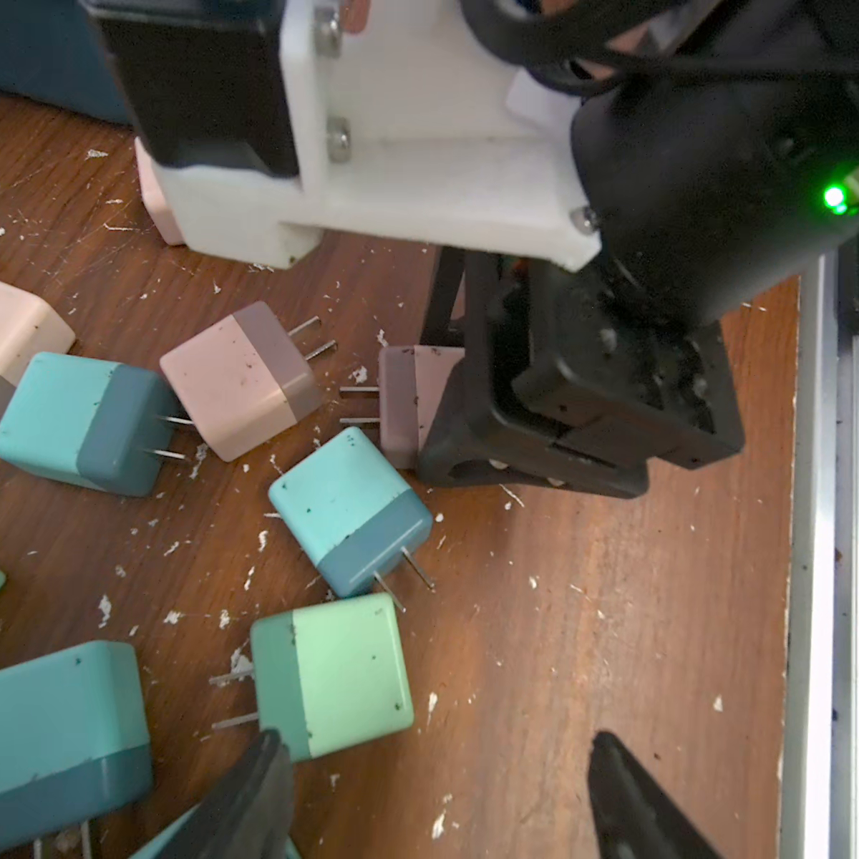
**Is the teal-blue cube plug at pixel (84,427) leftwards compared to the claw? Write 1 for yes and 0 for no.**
1

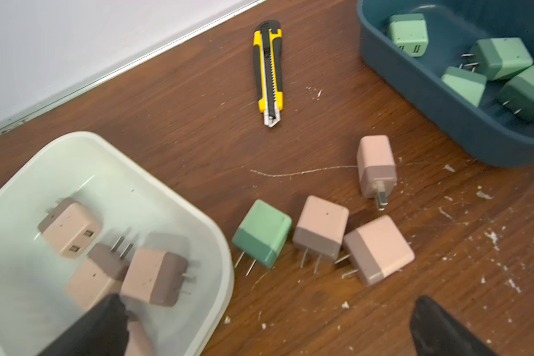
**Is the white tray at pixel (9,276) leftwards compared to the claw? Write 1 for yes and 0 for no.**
1

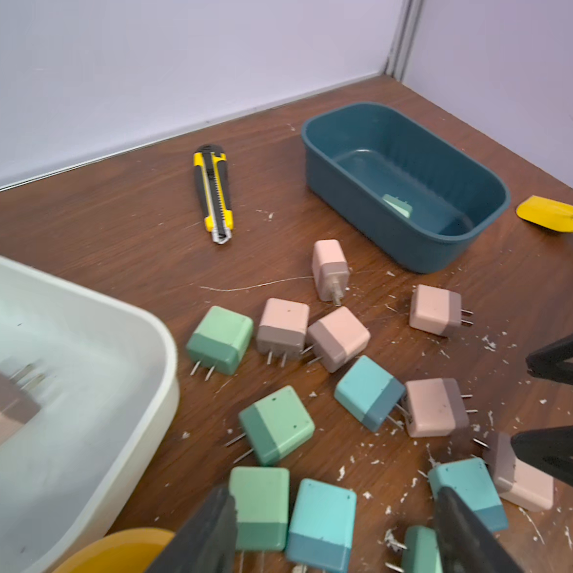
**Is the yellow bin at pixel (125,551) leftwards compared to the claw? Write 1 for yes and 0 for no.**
1

